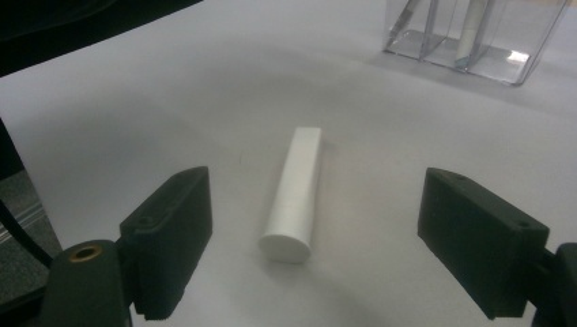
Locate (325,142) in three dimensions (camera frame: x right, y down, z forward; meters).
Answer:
(0.028, -0.016, 0.219)

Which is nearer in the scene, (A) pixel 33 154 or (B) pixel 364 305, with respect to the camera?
(B) pixel 364 305

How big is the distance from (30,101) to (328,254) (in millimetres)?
351

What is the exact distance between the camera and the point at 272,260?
0.16 m

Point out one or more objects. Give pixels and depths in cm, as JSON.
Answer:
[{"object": "tube", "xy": [295, 198], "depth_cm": 15.9}, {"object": "organizer", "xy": [478, 41], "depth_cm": 23.6}]

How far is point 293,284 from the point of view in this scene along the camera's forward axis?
0.491 ft

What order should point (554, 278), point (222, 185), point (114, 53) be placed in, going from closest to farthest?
point (554, 278), point (222, 185), point (114, 53)

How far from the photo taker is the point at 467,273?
78mm

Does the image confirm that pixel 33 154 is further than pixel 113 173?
Yes

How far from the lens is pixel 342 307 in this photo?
0.14 metres

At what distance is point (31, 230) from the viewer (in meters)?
1.05

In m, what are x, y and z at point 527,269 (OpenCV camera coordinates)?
(0.053, 0.023, 0.065)

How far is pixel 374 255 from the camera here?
15.5 centimetres

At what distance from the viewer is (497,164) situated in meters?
0.19

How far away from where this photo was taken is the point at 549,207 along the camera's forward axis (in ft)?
0.53

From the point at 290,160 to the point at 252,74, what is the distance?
0.15 meters

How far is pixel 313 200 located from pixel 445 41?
19.6 cm

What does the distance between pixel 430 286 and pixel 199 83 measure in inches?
10.39
